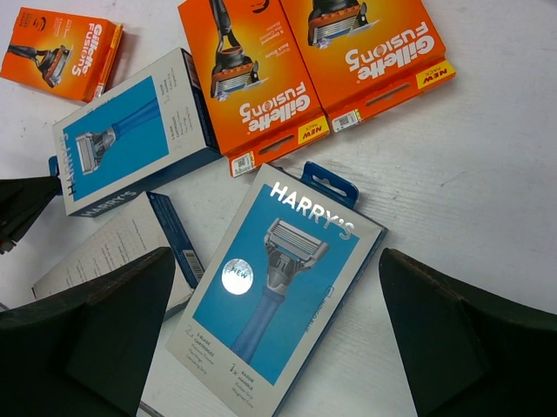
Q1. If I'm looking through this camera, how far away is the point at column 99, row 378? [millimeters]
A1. 89 mm

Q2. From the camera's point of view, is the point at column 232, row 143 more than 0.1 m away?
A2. yes

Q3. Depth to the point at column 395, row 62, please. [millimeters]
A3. 263 mm

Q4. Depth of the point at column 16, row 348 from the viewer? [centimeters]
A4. 6.2 cm

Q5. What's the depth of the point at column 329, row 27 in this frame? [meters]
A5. 0.286 m

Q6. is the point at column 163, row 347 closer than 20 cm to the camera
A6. no

